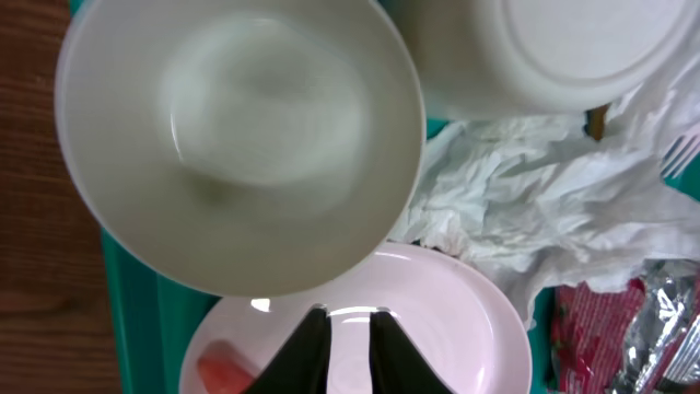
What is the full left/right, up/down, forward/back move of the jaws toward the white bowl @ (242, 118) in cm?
left: 4.6 centimetres, up: 3.5 centimetres and forward: 8.2 centimetres
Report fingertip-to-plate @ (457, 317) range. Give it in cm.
12.2 centimetres
